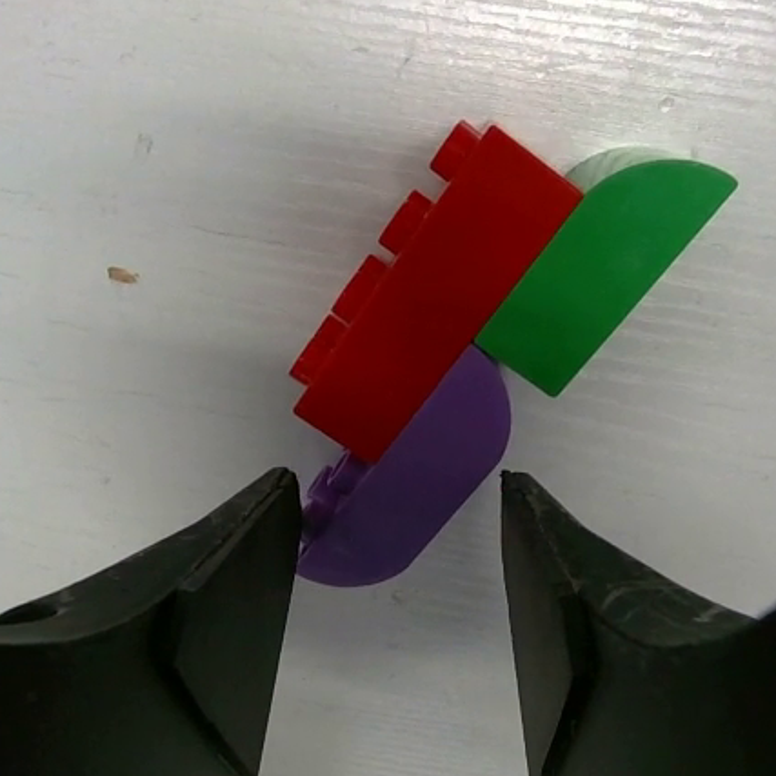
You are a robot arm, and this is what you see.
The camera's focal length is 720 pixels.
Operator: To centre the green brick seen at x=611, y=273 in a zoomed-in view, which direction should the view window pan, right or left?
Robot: Right.
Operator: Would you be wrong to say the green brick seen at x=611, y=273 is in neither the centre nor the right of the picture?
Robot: Yes.
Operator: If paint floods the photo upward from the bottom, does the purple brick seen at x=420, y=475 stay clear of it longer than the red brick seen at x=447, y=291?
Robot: No.
